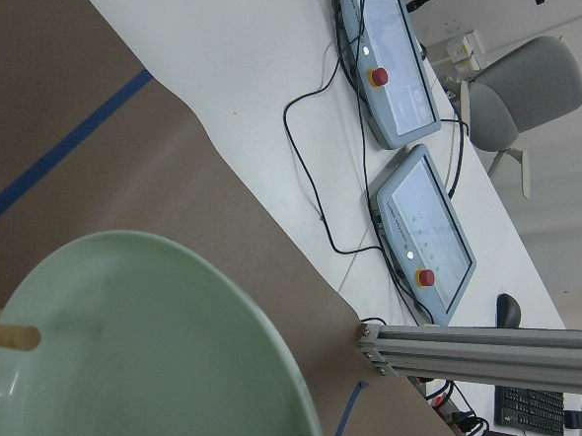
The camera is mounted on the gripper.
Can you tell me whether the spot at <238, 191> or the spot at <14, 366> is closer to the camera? spot at <14, 366>
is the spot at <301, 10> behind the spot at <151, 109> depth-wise yes
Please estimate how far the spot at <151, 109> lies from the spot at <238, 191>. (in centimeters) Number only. 11.2
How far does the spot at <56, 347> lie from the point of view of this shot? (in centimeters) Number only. 21.5
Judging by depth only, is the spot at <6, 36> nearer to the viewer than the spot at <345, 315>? yes
